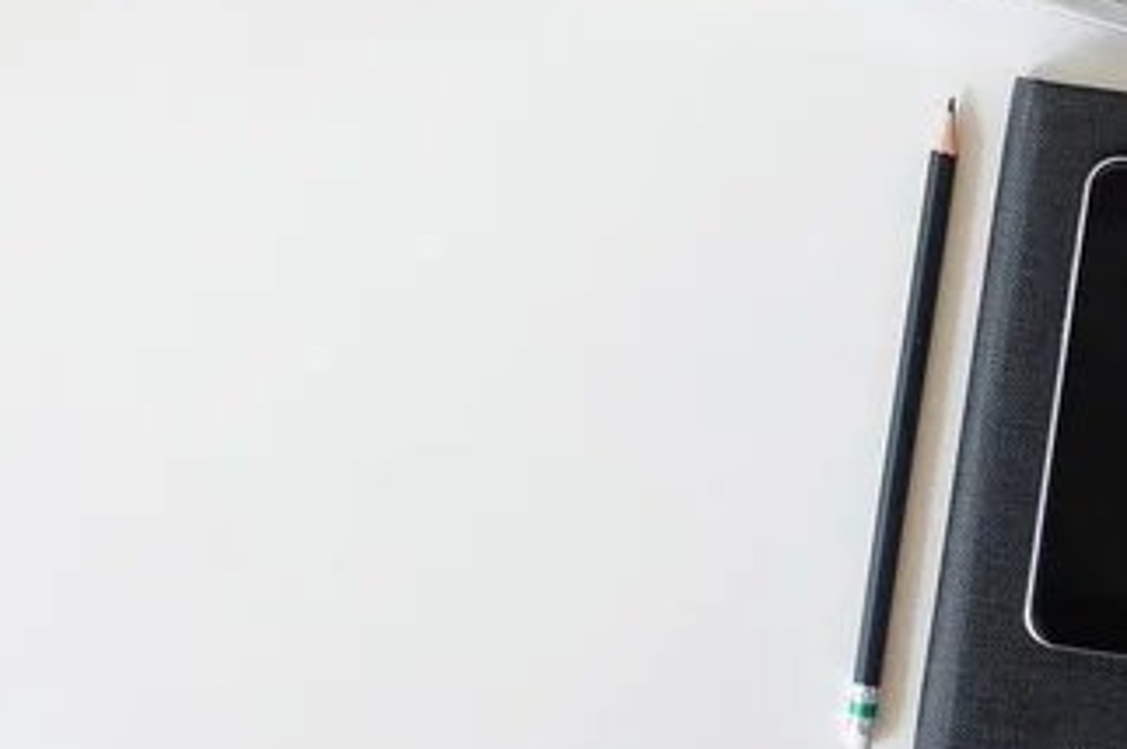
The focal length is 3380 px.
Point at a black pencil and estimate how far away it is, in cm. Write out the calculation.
Pixel: (904, 439)
Edges: (855, 747), (953, 103)
Size in pixels = sqrt((953 - 855)**2 + (747 - 103)**2) = 651 px
Actual size ~ 18.3 cm
Distance from the camera = focal length * actual size / size in pixels = 3380 * 18.3 / 651 = 95.0 cm
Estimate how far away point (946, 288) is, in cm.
95.8
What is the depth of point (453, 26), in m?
0.96
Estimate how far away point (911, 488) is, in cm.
95.6
